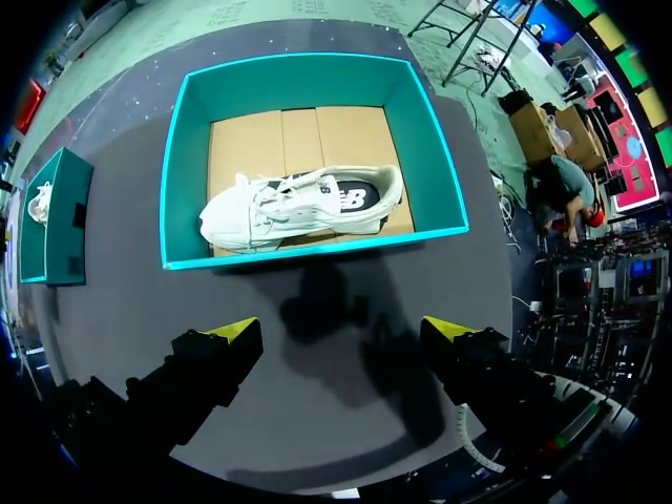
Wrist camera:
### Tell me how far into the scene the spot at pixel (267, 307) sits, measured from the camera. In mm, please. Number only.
330

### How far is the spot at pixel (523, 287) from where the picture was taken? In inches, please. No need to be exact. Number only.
53

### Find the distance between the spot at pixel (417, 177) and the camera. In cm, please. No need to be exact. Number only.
34

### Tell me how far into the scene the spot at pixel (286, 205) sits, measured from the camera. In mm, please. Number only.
255

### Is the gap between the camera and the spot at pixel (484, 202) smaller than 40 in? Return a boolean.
true

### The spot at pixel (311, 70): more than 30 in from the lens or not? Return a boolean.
false

